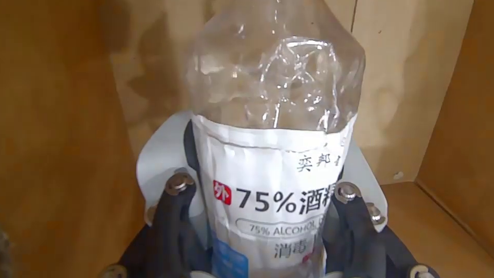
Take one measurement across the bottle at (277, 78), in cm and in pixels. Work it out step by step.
Real size: about 5.8 cm
Edge pixels: (188, 61), (360, 95)
Apparent size = sqrt((360 - 188)^2 + (95 - 61)^2) = 175 px
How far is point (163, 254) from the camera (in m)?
0.070
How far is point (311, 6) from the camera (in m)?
0.077
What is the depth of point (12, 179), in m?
0.080
